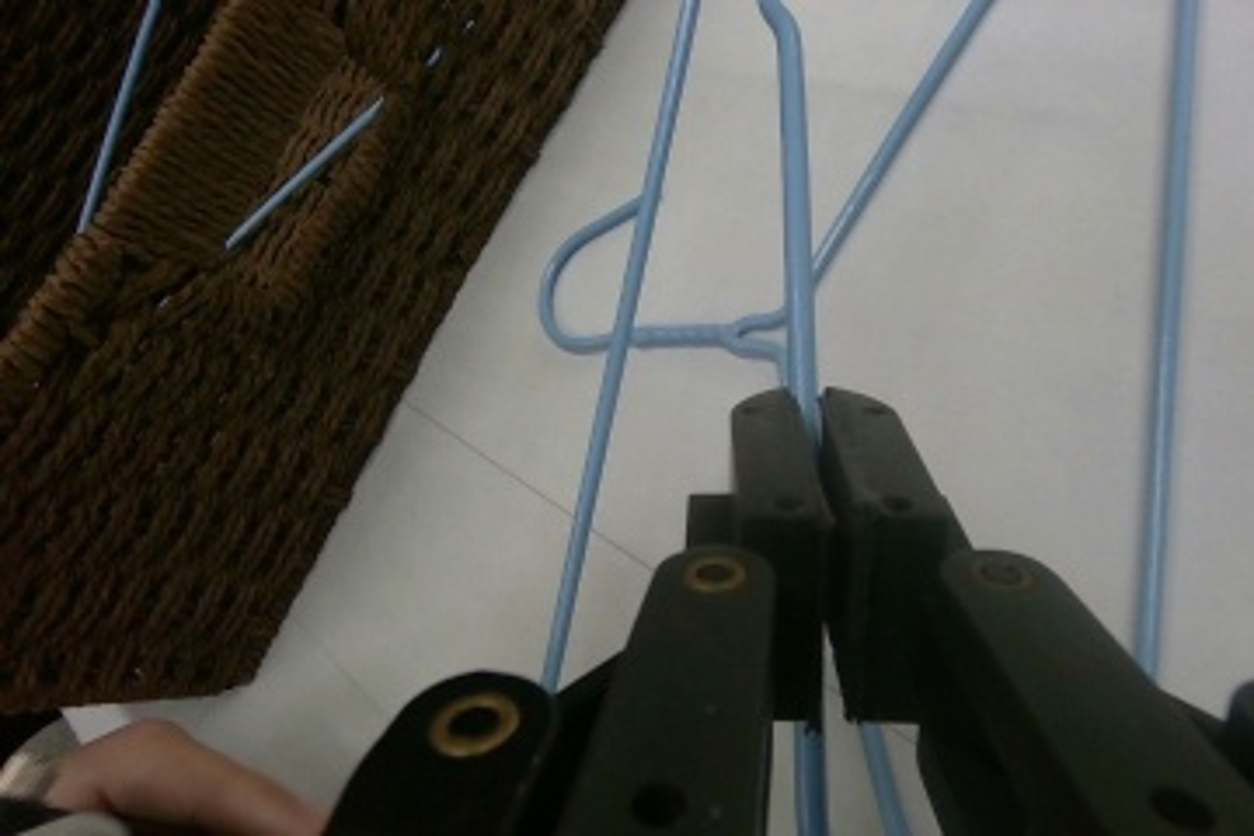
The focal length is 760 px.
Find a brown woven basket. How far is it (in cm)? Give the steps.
Position in the image: (207, 367)
Edges: (87, 232), (395, 402)
Span in the image = √((395 - 87)² + (402 - 232)²) = 352 px
Actual span ≈ 10.7 cm
Depth = focal length · actual span / span in the image = 760 · 10.7 / 352 = 23.1 cm
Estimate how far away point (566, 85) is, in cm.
29.1
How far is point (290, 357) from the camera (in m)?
0.258
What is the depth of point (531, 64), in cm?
27.9
